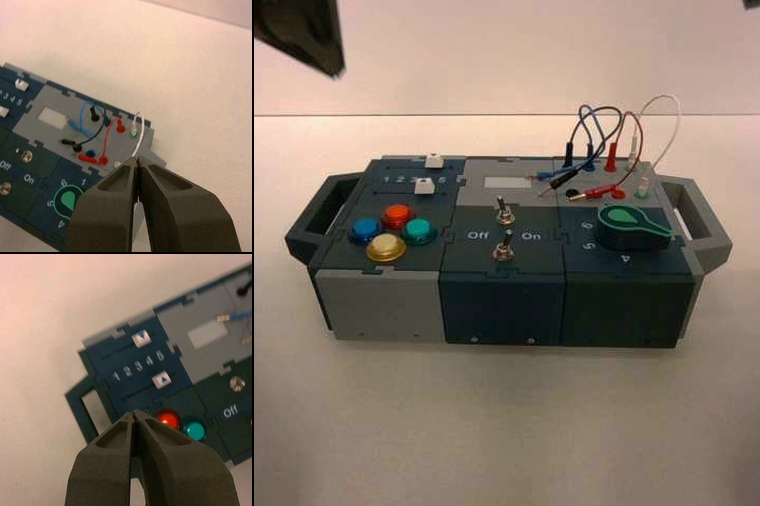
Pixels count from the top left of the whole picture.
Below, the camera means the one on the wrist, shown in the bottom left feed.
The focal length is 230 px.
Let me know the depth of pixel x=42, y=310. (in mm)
The distance between the lens and pixel x=42, y=310 is 371 mm.
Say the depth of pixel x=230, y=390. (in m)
In this image, the depth of pixel x=230, y=390 is roughly 0.282 m.
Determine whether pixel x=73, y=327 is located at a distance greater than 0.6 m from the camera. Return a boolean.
false
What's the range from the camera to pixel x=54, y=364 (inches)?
In camera coordinates, pixel x=54, y=364 has a depth of 14.2 in.
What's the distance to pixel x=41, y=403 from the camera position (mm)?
The range from the camera to pixel x=41, y=403 is 354 mm.
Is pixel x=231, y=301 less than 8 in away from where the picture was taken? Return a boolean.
false
